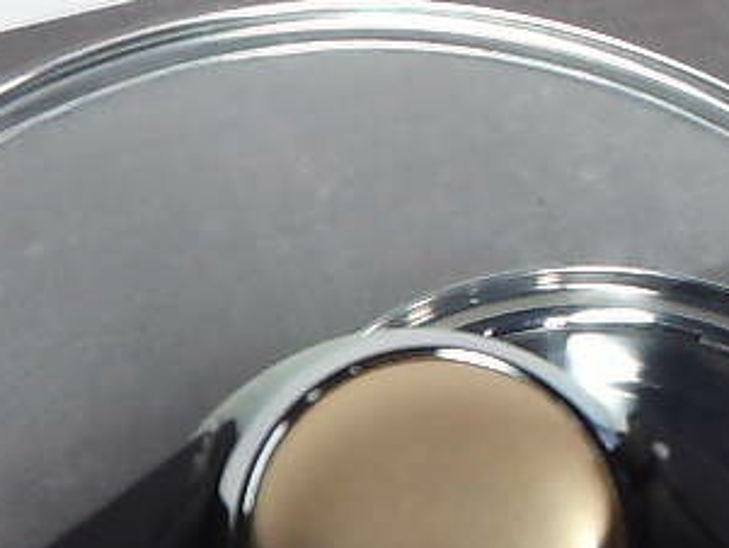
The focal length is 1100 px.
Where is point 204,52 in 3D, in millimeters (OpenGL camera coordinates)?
(-27, 38, -188)

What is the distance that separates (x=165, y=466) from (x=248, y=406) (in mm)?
13

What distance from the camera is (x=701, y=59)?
0.697 meters

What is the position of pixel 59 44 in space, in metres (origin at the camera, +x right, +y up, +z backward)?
(-0.204, 0.154, -0.746)

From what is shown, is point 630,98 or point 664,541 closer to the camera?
point 664,541

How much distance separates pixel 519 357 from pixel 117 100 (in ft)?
0.321

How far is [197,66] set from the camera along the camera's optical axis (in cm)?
18.7

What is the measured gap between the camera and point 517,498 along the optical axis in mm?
107

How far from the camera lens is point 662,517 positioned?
0.350 ft

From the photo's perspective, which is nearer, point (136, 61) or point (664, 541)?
point (664, 541)

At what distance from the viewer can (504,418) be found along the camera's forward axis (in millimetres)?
110

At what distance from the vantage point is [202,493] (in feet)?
0.366

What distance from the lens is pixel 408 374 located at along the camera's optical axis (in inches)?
4.44

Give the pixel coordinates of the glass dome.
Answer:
[122, 255]

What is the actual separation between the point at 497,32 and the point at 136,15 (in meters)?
0.617

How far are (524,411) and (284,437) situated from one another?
2.4 cm

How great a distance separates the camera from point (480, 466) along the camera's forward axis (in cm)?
10.8
